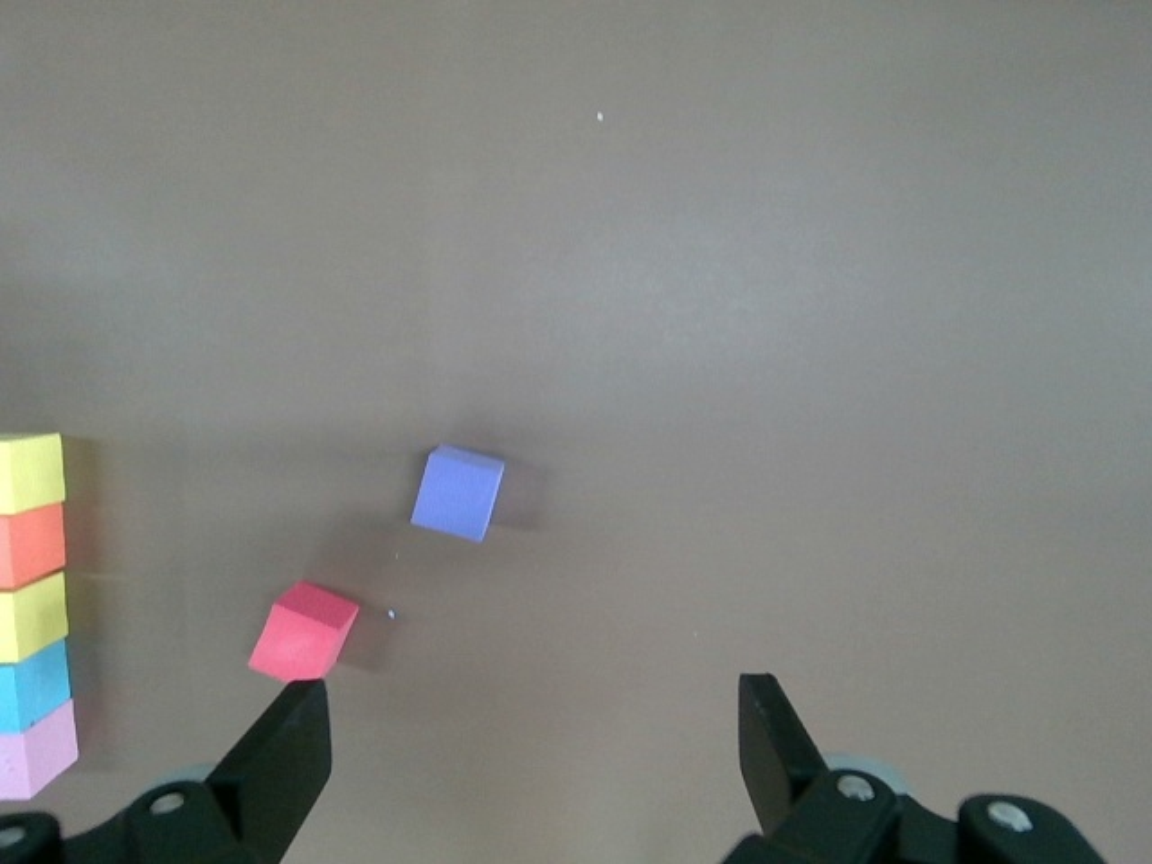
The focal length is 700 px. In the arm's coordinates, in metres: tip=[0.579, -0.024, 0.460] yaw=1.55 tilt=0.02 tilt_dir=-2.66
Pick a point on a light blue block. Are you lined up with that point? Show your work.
Light blue block: pixel (461, 477)
Where the gripper would land: (567, 448)
Offset right in the picture ~ -0.086 m
Offset up in the picture ~ -0.016 m
Picture right, in the arm's axes = (cos(yaw), sin(yaw)) = (cos(1.55), sin(1.55)) = (0.021, 1.000)
Picture up, in the arm's axes = (-sin(yaw), cos(yaw)) = (-1.000, 0.021)
Move = offset right * picture right + offset up * picture up = -0.086 * (0.021, 1.000) + (-0.016) * (-1.000, 0.021) = (0.014, -0.086) m
Target = tip + move = (0.579, -0.024) + (0.014, -0.086) = (0.593, -0.110) m
Distance to move = sqrt(0.014**2 + (-0.086)**2) = 0.087 m
Lined up (within 0.02 m)? 0.087 >= 0.02, so no
